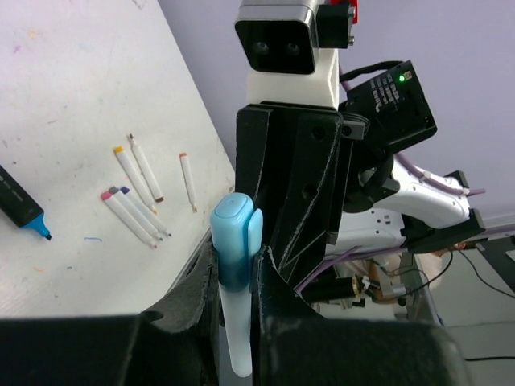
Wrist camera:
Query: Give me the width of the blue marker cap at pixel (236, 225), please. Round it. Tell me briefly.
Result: 2 centimeters, roughly.
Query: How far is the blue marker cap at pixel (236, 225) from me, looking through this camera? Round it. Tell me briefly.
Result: Roughly 13 centimeters.
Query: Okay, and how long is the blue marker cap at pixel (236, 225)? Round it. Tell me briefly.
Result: About 5 centimeters, I think.
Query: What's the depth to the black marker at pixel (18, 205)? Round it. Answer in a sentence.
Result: The depth is 29 centimeters.
